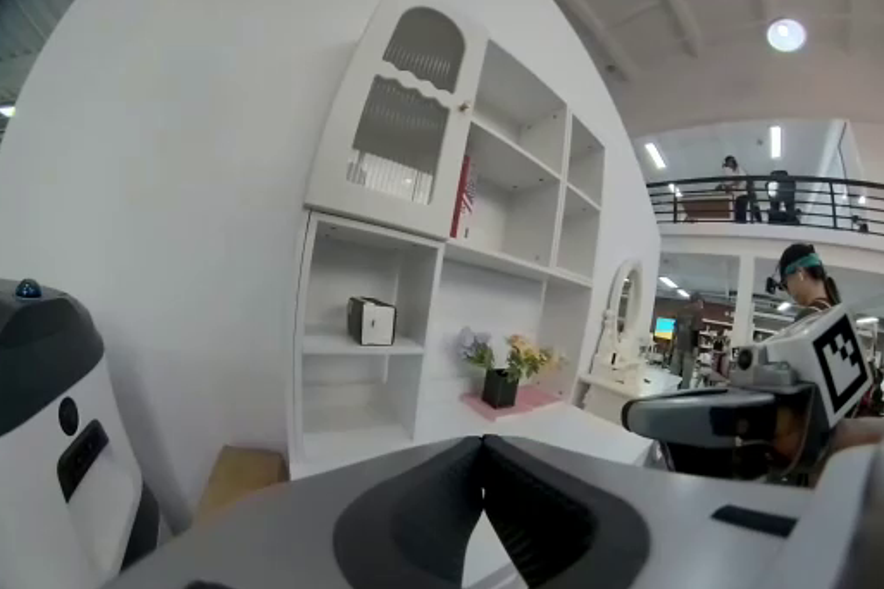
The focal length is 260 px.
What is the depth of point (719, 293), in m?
3.58
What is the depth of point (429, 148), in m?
0.50
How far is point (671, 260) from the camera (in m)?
3.87
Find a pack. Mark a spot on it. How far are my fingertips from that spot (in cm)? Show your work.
Where the fingertips would meet: at (499, 436), depth ~ 11.0 cm
Pack: at (373, 324), depth ~ 51.6 cm
Ahead = object depth - fingertip depth = 51.6 - 11.0 = 40.6 cm
Right of the fingertips ~ -23.3 cm
Down from the fingertips ~ -3.8 cm
Straight-line distance = sqrt(ahead**2 + right**2 + down**2) = sqrt(40.6**2 + (-23.3)**2 + (-3.8)**2) = 47.0 cm
